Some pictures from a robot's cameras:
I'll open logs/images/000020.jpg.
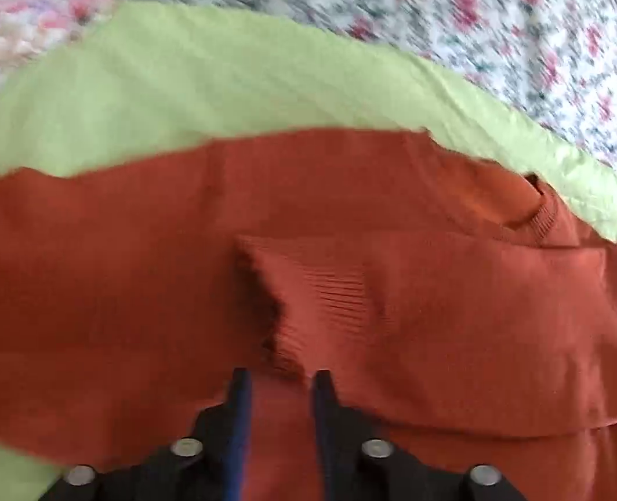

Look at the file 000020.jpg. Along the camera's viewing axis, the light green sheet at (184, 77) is 25.4 cm out.
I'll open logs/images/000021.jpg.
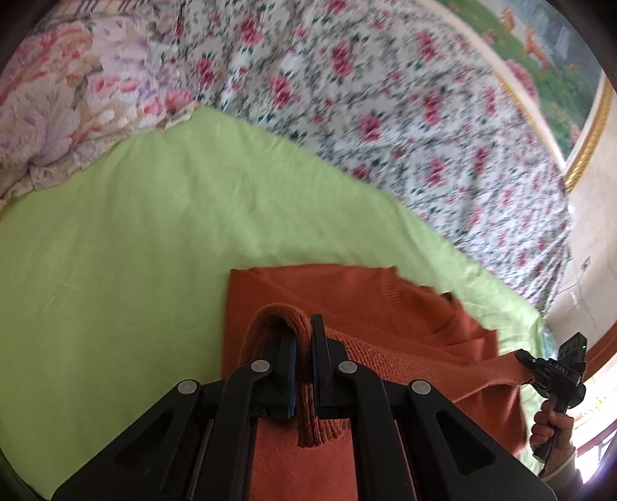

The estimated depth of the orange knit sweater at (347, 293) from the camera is 23.6 cm.
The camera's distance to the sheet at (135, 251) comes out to 15.9 cm.
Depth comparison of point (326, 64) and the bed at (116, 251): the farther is point (326, 64).
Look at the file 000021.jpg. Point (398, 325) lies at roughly 24.5 cm from the camera.
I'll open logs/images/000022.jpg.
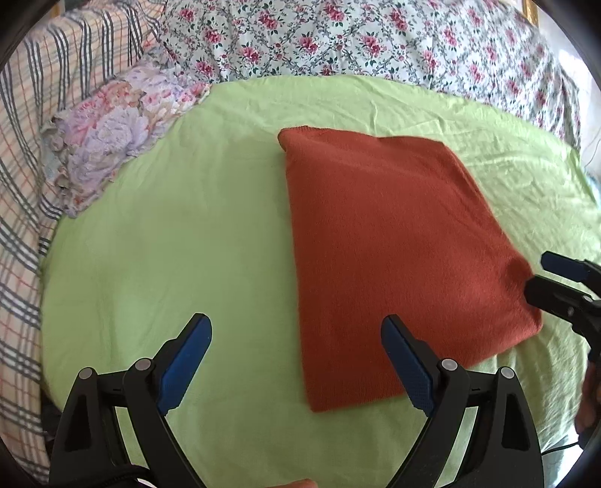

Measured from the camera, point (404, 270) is 16.0 cm away.
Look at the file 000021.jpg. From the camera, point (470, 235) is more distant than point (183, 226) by 20.8 cm.
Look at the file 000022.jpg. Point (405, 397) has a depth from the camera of 13.0 cm.
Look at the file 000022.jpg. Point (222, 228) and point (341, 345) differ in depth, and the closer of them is point (341, 345).
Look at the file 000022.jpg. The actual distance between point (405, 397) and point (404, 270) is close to 9.6 cm.
